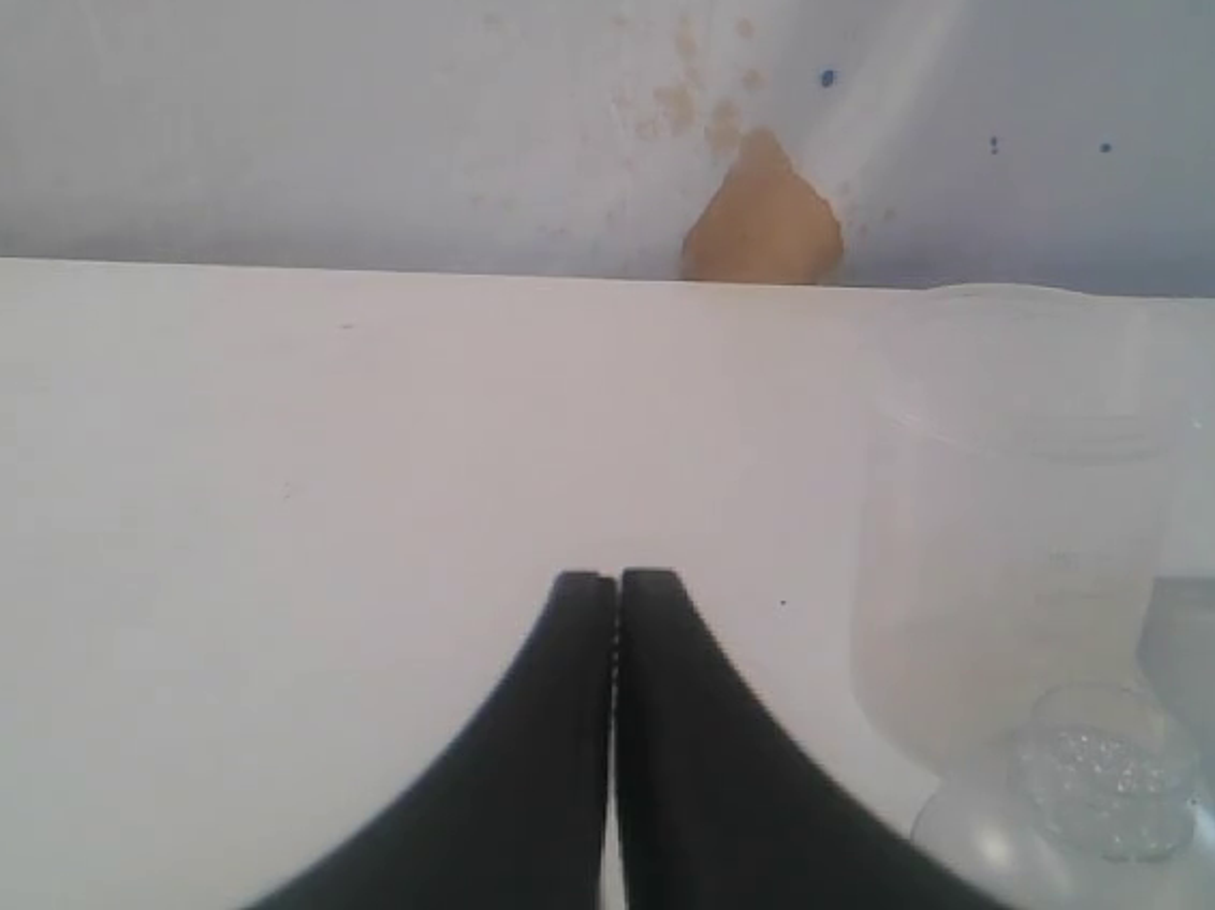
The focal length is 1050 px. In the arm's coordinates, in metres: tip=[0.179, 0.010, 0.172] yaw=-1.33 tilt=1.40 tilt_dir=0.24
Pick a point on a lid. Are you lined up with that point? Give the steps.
Lid: at (1106, 805)
Spot straight below the gripper: below the picture
Gap right in the picture ≈ 0.128 m
Gap up in the picture ≈ 0.089 m
Picture right, in the arm's axes = (cos(yaw), sin(yaw)) = (cos(-1.33), sin(-1.33)) = (0.238, -0.971)
Picture up, in the arm's axes = (-sin(yaw), cos(yaw)) = (0.971, 0.238)
Move = gap right · picture right + gap up · picture up = 0.128 · (0.238, -0.971) + 0.089 · (0.971, 0.238) = (0.117, -0.103) m
Target = tip + move = (0.179, 0.010) + (0.117, -0.103) = (0.296, -0.093) m
Length of the move = √(0.117² + (-0.103)²) = 0.156 m
Lined up (within 0.02 m)? 0.156 ≥ 0.02, so no
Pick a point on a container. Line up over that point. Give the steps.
Container: at (1012, 522)
Spot straight below the gripper: below the picture
Gap right in the picture ≈ 0.115 m
Gap up in the picture ≈ 0.146 m
Picture right, in the arm's axes = (cos(yaw), sin(yaw)) = (cos(-1.33), sin(-1.33)) = (0.238, -0.971)
Picture up, in the arm's axes = (-sin(yaw), cos(yaw)) = (0.971, 0.238)
Move = gap right · picture right + gap up · picture up = 0.115 · (0.238, -0.971) + 0.146 · (0.971, 0.238) = (0.169, -0.077) m
Target = tip + move = (0.179, 0.010) + (0.169, -0.077) = (0.348, -0.067) m
Length of the move = √(0.169² + (-0.077)²) = 0.186 m
Lined up before the move (within 0.02 m)? 0.186 ≥ 0.02, so no
